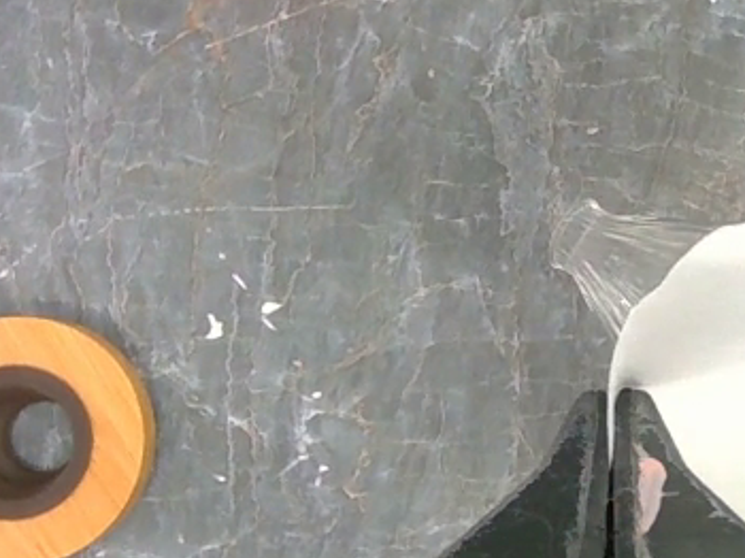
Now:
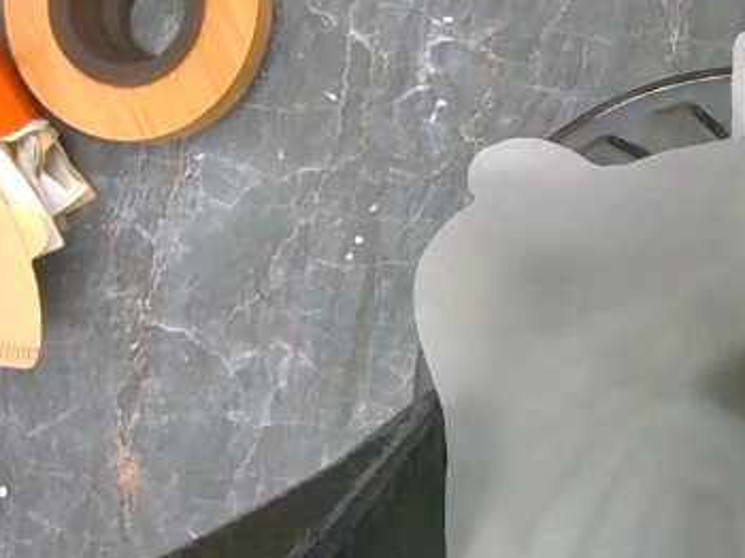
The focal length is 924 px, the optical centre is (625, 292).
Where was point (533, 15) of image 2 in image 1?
[391, 380]
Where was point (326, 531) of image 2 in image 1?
on the gripper
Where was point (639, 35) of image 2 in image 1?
[486, 382]
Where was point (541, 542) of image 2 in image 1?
out of view
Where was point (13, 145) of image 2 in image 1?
out of view
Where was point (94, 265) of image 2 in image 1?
out of view
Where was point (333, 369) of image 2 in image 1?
out of view
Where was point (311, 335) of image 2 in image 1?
out of view
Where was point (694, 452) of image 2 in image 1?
out of view
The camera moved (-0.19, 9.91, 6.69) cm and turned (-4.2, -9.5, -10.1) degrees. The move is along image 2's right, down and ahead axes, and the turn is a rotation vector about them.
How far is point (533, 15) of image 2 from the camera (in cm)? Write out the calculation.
Same point in image 1: (391, 380)
Lens distortion: small
With the camera's turn undone = (391, 380) rotated by (4.2, 9.5, 10.1) degrees = (543, 283)
Parallax in y = 283 - 15 = 268 px
Pixels from centre = 283 - 292 = -9 px
Depth = (focal length * move down - pixels from centre * move ahead) / parallax = (924 * 9.91 - (-9) * 6.69) / 268 = (9156.84 - (-60.21)) / 268 = 9217.05 / 268 = 34.4 cm
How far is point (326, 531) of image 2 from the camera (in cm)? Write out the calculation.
Same point in image 1: it moves with the camera, so can't triangulate
Depth by eye ≈ 8.9 cm
